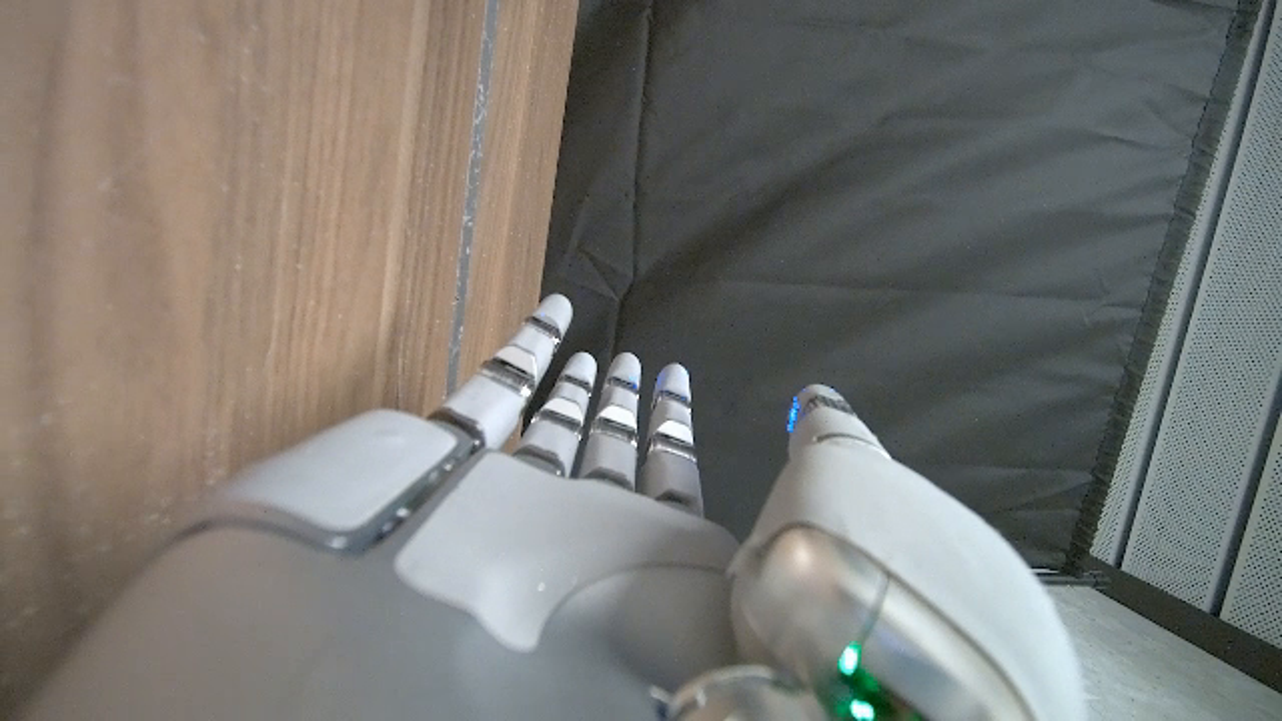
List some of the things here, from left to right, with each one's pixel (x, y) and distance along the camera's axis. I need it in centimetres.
brown wooden panel: [529, 73]; 35.1 cm
black fabric sheet: [952, 219]; 58.4 cm
gray perforated panel: [1108, 541]; 119.4 cm

